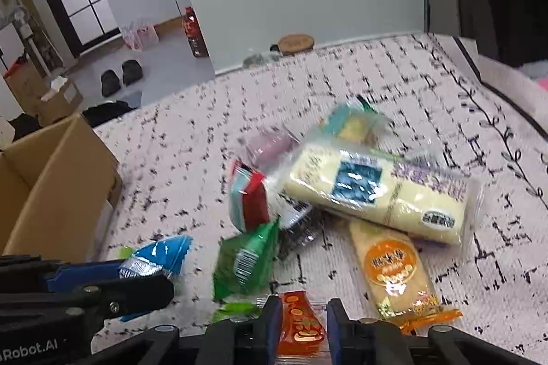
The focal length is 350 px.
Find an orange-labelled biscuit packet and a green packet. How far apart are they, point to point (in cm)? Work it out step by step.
Orange-labelled biscuit packet: pixel (393, 273), depth ≈ 19.4 cm
Green packet: pixel (243, 264), depth ≈ 20.4 cm
Offset in the image plane ≈ 8.8 cm
Depth offset = 20.4 - 19.4 = 1.0 cm
Distance = √(offset in the image plane² + depth offset²) = √(8.8² + 1.0²) = 8.9 cm
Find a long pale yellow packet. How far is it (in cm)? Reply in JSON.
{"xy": [379, 194], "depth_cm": 20.3}
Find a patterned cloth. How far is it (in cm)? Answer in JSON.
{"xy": [503, 204], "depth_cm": 21.7}
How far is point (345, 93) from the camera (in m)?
0.34
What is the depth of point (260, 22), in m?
1.19
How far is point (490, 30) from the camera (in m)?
0.27
